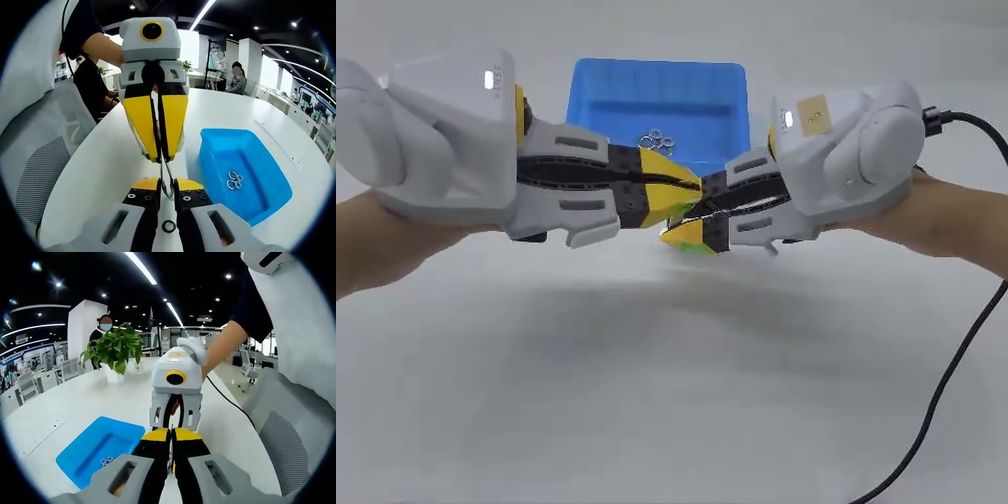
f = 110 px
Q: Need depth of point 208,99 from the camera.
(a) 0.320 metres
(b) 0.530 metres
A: b
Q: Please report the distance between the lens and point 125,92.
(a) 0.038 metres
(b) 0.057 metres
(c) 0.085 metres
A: c
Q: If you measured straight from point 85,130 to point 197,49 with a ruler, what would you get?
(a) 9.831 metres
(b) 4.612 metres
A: b
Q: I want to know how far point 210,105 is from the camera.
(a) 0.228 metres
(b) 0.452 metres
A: b
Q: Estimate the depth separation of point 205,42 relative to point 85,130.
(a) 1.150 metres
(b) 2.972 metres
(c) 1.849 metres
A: b
